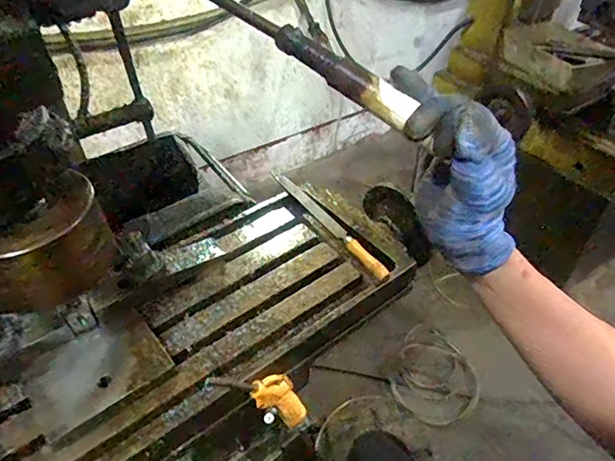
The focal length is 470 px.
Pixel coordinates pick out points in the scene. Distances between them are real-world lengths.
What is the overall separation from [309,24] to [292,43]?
153.3cm

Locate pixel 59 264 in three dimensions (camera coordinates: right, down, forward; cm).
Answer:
(-26.7, 3.7, 52.2)

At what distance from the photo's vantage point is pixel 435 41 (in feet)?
7.976

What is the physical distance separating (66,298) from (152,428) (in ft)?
0.553

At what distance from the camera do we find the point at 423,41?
2.416m

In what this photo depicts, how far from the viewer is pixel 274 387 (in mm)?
530

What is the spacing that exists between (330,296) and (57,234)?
0.310 m

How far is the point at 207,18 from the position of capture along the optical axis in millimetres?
1601

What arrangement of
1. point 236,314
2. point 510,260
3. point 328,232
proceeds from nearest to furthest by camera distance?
point 510,260
point 236,314
point 328,232

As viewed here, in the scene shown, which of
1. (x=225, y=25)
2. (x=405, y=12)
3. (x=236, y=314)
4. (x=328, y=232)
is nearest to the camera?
(x=236, y=314)

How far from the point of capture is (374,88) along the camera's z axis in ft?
1.098

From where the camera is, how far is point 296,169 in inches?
86.90

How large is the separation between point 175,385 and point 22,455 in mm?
148

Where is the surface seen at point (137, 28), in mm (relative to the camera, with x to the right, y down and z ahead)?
(-540, -646, 1522)

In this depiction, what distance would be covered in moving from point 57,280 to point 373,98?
0.396 metres

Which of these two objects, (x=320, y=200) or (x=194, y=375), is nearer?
(x=194, y=375)

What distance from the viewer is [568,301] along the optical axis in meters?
0.343

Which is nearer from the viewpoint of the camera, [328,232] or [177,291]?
[177,291]

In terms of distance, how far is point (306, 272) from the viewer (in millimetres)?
628

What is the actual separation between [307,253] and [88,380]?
0.298 metres

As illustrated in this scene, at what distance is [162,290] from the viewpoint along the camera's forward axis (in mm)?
597

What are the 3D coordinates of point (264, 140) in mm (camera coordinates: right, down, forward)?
(-184, -389, 2048)
